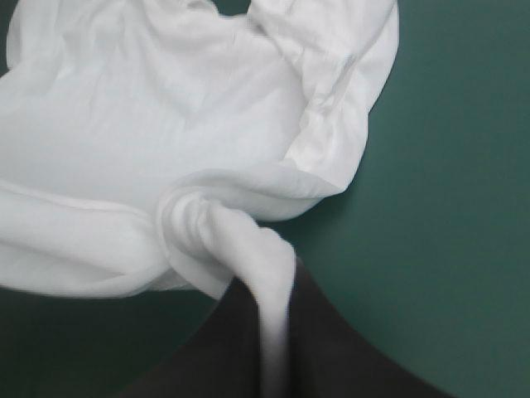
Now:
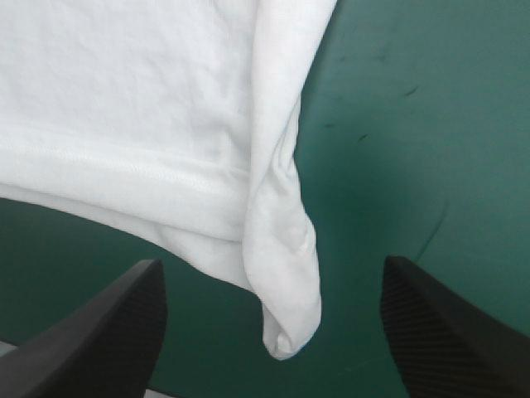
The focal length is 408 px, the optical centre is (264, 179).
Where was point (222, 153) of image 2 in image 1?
out of view
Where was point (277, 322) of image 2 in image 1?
out of view
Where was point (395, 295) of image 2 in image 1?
on the gripper
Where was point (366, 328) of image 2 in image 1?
out of view
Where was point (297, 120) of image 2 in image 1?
out of view
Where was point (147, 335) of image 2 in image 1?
on the gripper
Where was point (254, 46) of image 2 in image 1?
out of view
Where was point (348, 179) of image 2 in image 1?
out of view
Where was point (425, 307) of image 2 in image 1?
on the gripper
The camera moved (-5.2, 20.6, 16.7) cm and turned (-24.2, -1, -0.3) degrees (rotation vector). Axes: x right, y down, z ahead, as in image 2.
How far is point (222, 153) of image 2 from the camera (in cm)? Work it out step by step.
Match in image 1: out of view, so can't triangulate
Estimated depth: about 23.2 cm
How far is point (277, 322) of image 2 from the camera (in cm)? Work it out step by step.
Match in image 1: out of view, so can't triangulate
Estimated depth: about 22.2 cm
